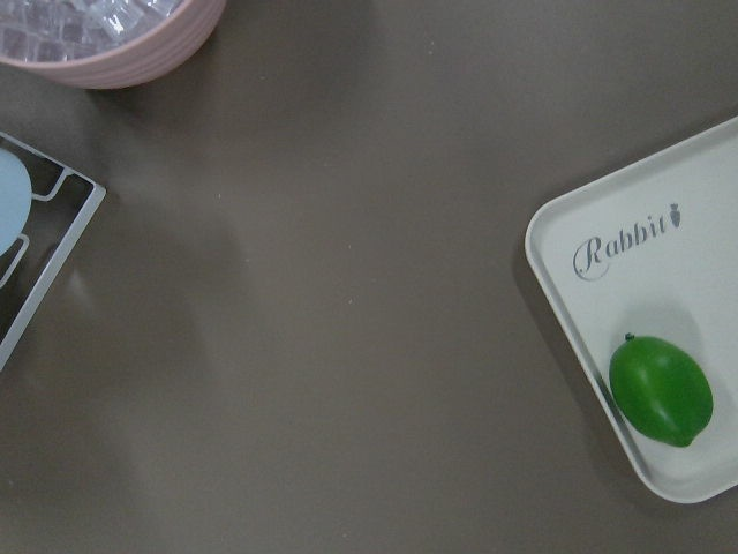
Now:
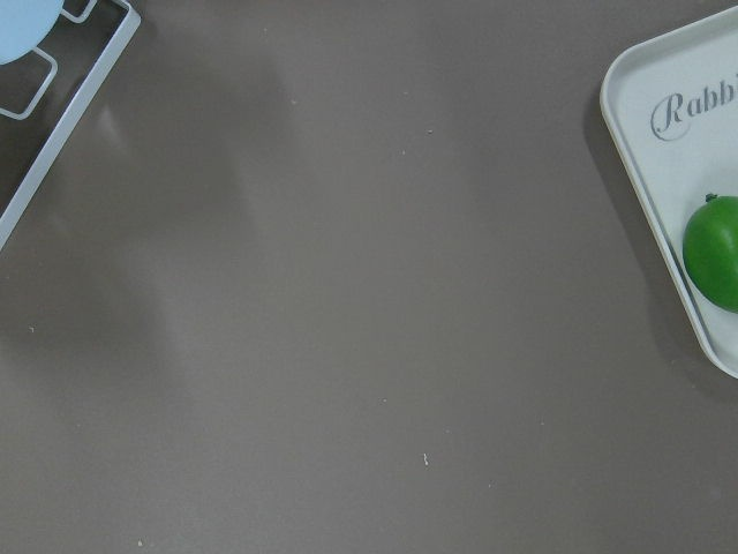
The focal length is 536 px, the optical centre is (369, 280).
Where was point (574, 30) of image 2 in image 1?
[499, 183]
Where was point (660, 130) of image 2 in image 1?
[582, 271]
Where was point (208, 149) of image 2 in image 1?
[171, 307]
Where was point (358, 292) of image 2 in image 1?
[314, 435]
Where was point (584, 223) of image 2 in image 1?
[519, 359]
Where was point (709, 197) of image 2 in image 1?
[628, 337]
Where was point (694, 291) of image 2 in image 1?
[624, 418]
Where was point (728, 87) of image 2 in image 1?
[641, 228]
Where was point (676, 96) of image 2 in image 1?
[594, 239]
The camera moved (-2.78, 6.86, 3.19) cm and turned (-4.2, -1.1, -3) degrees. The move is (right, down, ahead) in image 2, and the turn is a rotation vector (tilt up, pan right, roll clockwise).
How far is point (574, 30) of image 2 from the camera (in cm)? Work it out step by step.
Same point in image 1: (499, 183)
Lens distortion: small
Without the rotation = (499, 183) rotated by (4.2, 1.1, 3) degrees = (518, 149)
Parallax in y = 149 - 30 = 119 px
Pixels from centre = 149 - 280 = -131 px
Depth = (focal length × move down - pixels from centre × move ahead) / parallax = (536 × 6.86 - (-131) × 3.19) / 119 = (3676.96 - (-417.89)) / 119 = 4094.85 / 119 = 34.4 cm
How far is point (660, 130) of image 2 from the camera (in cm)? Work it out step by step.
Same point in image 1: (582, 271)
Lens distortion: small
Without the rotation = (582, 271) rotated by (4.2, 1.1, 3) degrees = (596, 243)
Parallax in y = 243 - 130 = 113 px
Pixels from centre = 243 - 280 = -37 px
Depth = (focal length × move down - pixels from centre × move ahead) / parallax = (536 × 6.86 - (-37) × 3.19) / 113 = (3676.96 - (-118.03)) / 113 = 3794.99 / 113 = 33.6 cm
